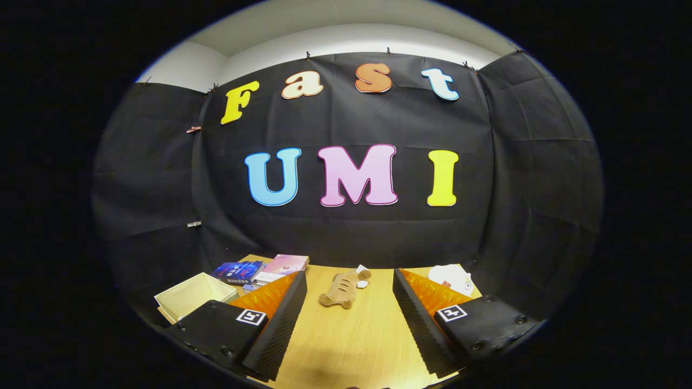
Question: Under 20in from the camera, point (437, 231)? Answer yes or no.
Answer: no

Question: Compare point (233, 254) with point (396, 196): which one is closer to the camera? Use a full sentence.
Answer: In this photo, of point (233, 254) and point (396, 196), the one closer to the camera is point (396, 196).

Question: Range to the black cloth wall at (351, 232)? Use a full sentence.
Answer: From where the picture was taken, the black cloth wall at (351, 232) is about 32.9in away.

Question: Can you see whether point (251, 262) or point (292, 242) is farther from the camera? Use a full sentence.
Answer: Of the two, point (251, 262) and point (292, 242), the farther is point (292, 242).

